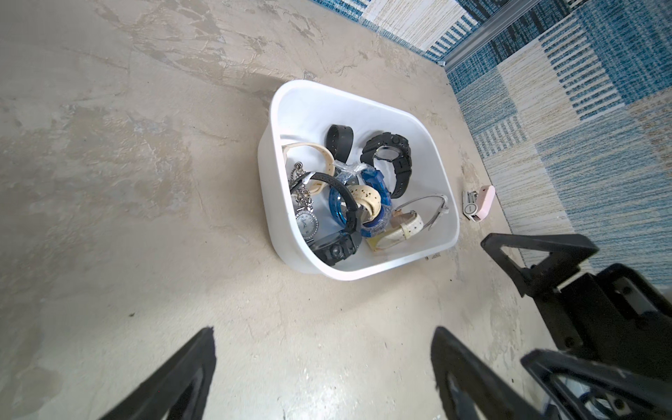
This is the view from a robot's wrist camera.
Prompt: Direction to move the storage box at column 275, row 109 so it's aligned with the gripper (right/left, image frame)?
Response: right

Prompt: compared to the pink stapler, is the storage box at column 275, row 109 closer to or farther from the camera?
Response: closer

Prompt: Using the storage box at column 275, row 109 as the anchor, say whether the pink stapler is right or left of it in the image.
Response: right

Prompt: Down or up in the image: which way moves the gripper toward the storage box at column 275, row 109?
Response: up

